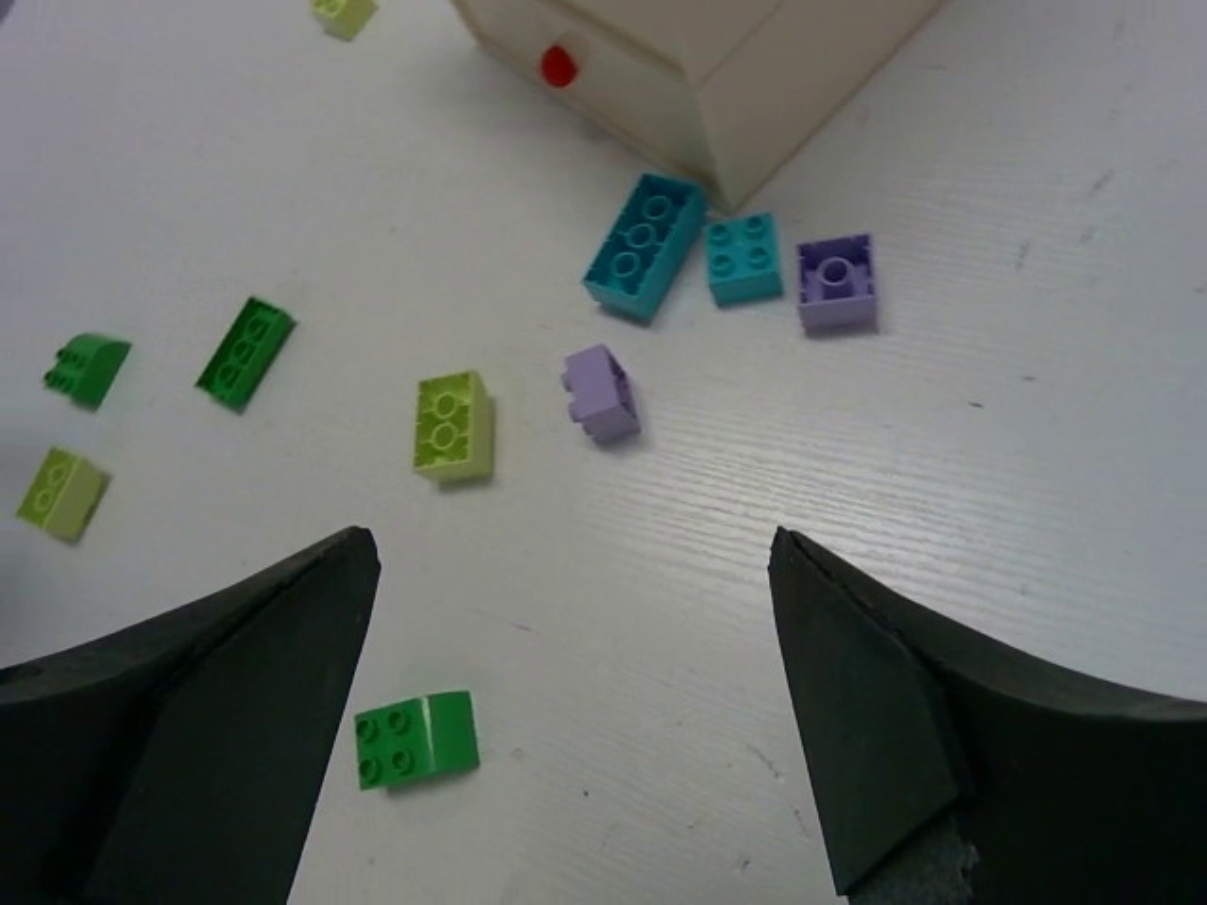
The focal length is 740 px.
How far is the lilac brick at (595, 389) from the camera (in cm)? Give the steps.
Real size ≈ 4.2 cm
Opposite edges: (584, 349), (610, 439)
Apparent size = √((610 - 584)² + (439 - 349)²) = 94 px
Depth = focal length · real size / apparent size = 740 · 4.2 / 94 = 33.1 cm
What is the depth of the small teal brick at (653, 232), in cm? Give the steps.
Real size ≈ 7.1 cm
Opposite edges: (611, 311), (683, 179)
Apparent size = √((683 - 611)² + (311 - 179)²) = 150 px
Depth = focal length · real size / apparent size = 740 · 7.1 / 150 = 35.0 cm
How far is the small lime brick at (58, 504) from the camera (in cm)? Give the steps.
Real size ≈ 4.7 cm
Opposite edges: (45, 532), (82, 458)
Apparent size = √((82 - 45)² + (532 - 458)²) = 83 px
Depth = focal length · real size / apparent size = 740 · 4.7 / 83 = 41.9 cm
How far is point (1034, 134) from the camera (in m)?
0.32
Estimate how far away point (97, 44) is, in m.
0.63
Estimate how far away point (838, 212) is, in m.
0.34
